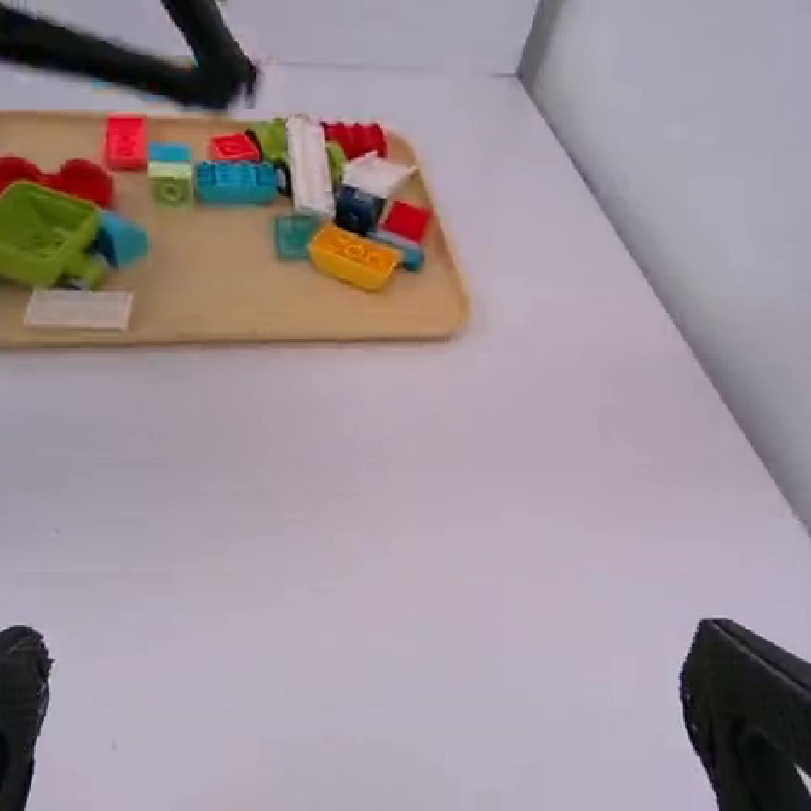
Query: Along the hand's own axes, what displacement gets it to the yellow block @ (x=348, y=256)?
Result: 1.7 centimetres to the left / 3.9 centimetres down / 43.9 centimetres forward
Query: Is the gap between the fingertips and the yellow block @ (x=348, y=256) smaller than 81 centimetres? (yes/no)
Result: yes
